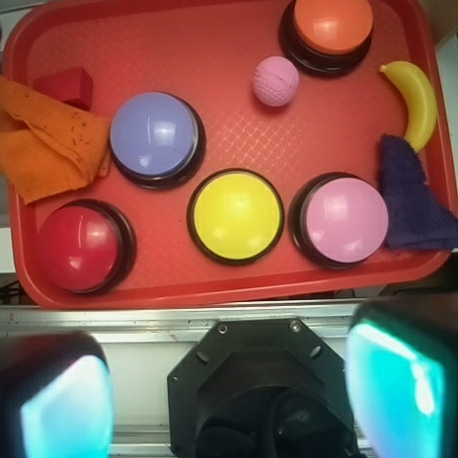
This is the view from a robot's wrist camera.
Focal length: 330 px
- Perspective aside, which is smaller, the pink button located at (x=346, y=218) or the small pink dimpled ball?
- The small pink dimpled ball.
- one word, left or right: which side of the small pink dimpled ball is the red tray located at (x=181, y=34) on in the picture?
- Left.
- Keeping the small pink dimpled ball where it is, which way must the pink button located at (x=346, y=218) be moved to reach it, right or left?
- Left.
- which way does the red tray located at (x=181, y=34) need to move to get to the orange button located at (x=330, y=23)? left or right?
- Right.
